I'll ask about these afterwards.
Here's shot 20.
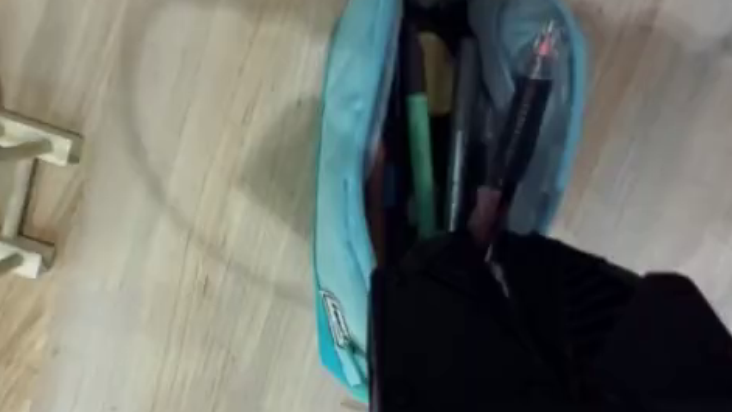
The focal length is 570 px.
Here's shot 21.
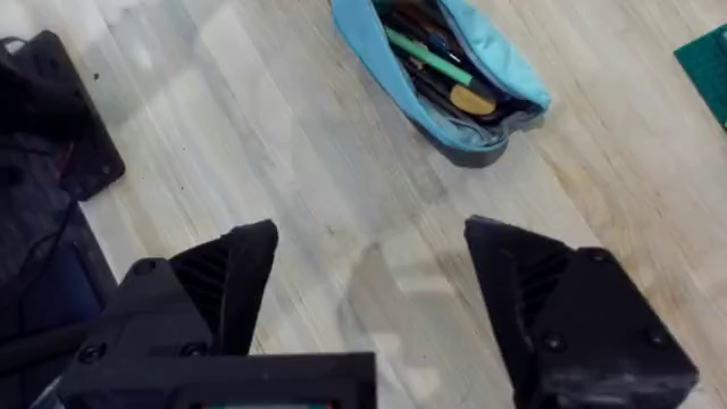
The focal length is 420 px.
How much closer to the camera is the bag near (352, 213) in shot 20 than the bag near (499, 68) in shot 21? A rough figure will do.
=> 9 cm
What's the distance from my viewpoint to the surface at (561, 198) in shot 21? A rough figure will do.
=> 39 cm
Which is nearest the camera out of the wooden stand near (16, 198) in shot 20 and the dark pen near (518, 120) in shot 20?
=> the dark pen
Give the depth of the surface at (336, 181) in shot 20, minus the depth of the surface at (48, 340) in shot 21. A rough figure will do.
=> -14 cm
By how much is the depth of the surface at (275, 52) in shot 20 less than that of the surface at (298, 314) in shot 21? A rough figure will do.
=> 11 cm
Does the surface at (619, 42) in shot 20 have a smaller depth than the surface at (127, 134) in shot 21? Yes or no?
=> yes
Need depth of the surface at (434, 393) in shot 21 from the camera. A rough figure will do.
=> 39 cm
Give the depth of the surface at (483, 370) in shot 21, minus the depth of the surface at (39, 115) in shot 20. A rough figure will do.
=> 7 cm
